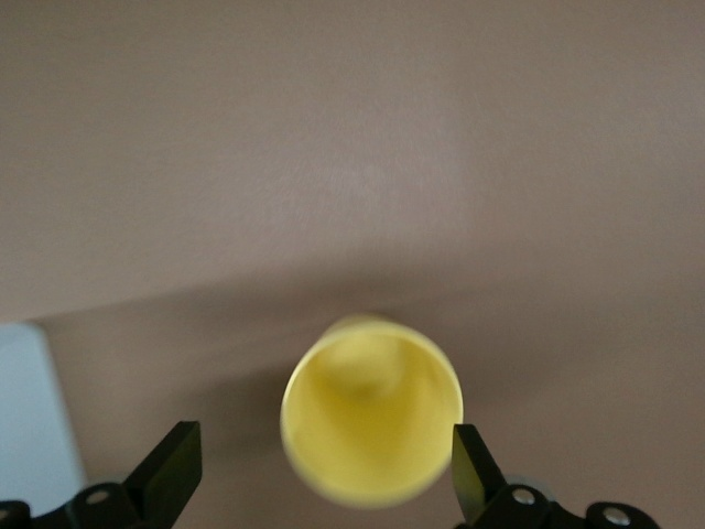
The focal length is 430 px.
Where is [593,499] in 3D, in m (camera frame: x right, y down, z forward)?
(0.154, 0.150, 0.275)

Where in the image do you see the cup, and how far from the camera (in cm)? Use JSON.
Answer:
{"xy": [371, 410], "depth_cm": 25.4}

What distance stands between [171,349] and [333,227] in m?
0.121

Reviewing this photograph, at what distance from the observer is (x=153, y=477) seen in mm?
115

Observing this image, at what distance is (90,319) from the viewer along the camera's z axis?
0.250 meters

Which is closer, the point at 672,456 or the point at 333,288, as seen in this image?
the point at 333,288

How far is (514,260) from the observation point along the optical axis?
0.855 feet

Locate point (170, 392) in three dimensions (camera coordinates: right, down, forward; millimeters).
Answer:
(-112, 74, 255)

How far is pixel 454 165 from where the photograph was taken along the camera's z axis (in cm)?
25.4

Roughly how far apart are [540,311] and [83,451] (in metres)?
0.291

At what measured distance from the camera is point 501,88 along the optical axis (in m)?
0.252

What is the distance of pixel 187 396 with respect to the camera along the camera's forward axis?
25.6 centimetres

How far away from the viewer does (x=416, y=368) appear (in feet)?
0.822

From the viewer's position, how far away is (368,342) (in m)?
0.257

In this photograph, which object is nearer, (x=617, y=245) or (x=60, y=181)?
(x=60, y=181)

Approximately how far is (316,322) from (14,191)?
0.618 feet

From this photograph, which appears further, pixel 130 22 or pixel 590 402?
pixel 590 402

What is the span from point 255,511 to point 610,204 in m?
0.291
